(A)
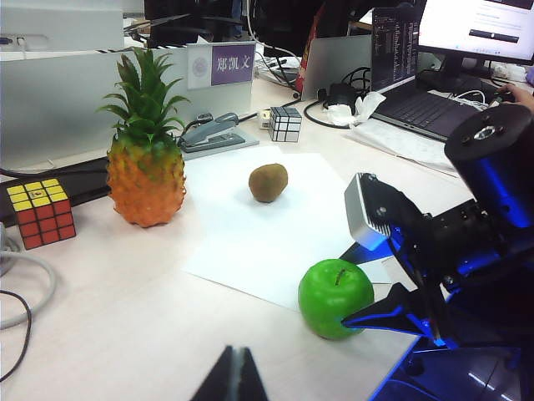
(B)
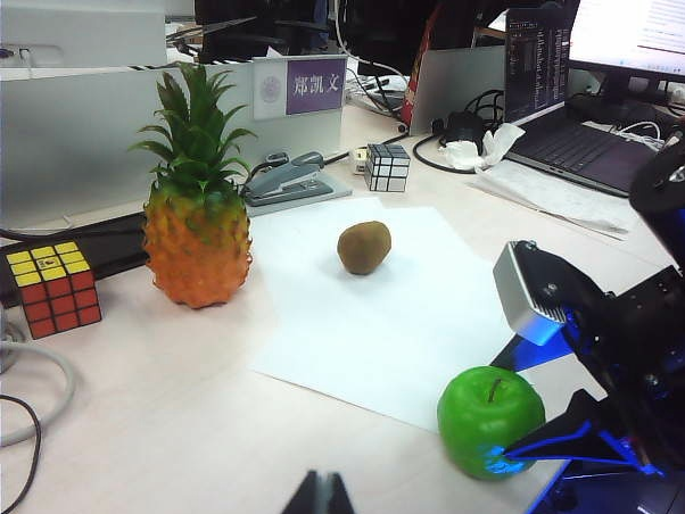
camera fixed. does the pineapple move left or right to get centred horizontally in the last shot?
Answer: right
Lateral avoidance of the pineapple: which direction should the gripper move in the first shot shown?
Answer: right
